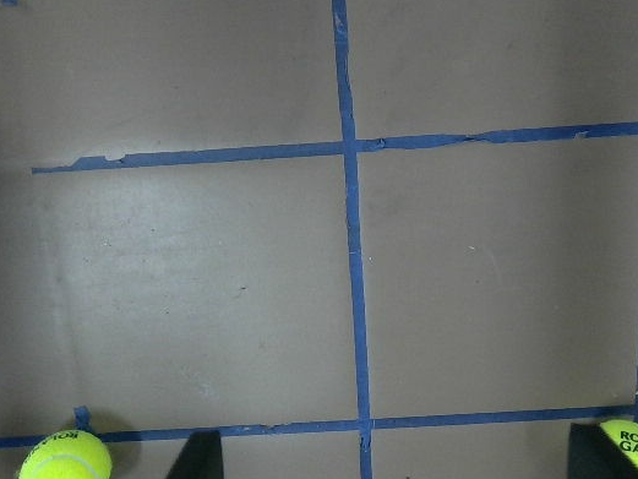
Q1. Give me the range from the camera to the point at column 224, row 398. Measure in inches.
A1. 19.4 inches

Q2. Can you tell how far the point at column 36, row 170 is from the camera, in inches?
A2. 18.0 inches

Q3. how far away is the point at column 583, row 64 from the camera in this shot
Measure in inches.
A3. 16.1 inches

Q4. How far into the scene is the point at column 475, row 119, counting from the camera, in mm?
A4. 425 millimetres

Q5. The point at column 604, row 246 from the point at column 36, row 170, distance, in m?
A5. 0.454 metres

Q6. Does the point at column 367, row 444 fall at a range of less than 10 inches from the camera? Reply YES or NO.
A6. NO

